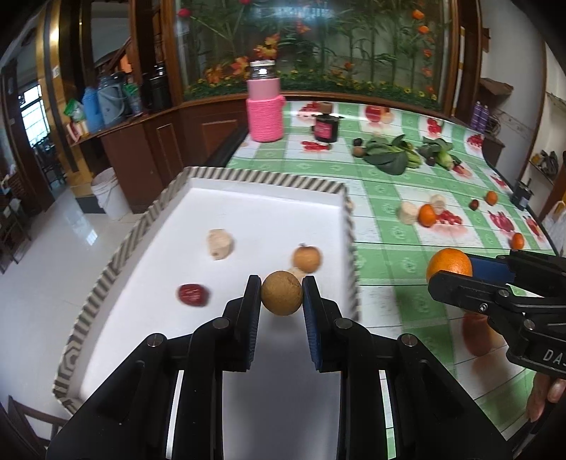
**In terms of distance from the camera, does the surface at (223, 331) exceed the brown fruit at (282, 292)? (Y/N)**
N

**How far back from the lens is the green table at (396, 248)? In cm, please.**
Depth: 23.7cm.

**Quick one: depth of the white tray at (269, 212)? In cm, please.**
27.5cm from the camera.

